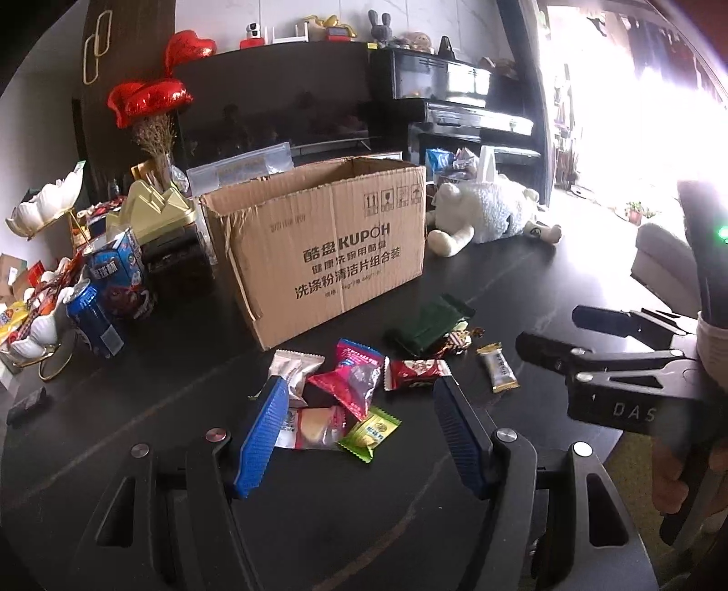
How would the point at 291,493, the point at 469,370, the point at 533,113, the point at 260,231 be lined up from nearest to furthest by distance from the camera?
the point at 291,493
the point at 260,231
the point at 469,370
the point at 533,113

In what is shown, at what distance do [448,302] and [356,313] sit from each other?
4.27 inches

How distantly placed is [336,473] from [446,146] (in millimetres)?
2078

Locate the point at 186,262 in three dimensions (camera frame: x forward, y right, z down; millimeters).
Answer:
(357, -262, -70)

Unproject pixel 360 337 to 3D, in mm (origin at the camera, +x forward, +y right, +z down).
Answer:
(300, 0, 30)

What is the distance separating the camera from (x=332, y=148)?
5.085 ft

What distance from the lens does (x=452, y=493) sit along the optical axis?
16.7 centimetres

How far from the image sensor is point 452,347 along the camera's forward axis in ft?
0.869

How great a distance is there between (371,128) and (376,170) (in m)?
1.592

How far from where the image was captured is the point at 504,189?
16.93 inches

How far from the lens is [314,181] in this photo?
1.160ft

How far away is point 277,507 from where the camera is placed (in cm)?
16.3

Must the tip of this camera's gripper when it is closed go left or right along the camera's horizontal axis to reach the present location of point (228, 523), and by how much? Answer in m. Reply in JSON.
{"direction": "left", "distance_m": 0.029}

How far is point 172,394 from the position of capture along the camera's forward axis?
0.795 ft

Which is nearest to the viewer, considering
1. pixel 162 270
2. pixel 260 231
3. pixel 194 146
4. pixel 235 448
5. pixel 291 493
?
pixel 235 448

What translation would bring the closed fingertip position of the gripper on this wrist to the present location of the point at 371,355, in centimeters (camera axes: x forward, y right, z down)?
(13.2, 1.0, 0.9)

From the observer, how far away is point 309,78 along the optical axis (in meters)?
1.218

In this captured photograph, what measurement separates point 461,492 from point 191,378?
0.284 metres

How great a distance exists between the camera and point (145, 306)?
13.37 inches

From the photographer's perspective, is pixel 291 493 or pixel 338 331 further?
pixel 338 331

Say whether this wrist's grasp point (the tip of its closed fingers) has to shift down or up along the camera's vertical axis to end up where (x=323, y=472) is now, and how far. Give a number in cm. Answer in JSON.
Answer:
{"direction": "down", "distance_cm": 9.1}

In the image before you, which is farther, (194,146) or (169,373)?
(194,146)

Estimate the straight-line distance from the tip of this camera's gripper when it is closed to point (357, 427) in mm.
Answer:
97

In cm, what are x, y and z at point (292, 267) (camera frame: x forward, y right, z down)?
(24.4, -6.1, -3.8)

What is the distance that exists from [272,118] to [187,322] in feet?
4.950

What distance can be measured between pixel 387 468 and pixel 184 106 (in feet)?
5.821

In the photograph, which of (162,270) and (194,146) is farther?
(194,146)
